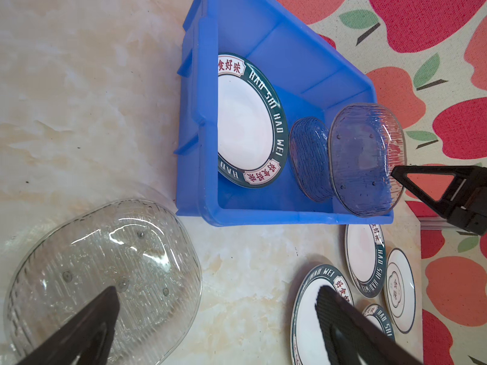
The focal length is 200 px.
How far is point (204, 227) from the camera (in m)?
0.255
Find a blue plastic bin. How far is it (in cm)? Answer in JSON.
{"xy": [250, 28], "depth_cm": 26.7}
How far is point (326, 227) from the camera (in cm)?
39.9
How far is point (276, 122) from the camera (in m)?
0.334
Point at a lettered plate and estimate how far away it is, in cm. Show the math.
Pixel: (252, 128)
Opposite edges: (253, 64), (253, 187)
Size in the image = 187 - 64 = 123 px
Actual size ≈ 17.8 cm
Depth = focal length · actual size / size in the image = 200 · 17.8 / 123 = 28.9 cm
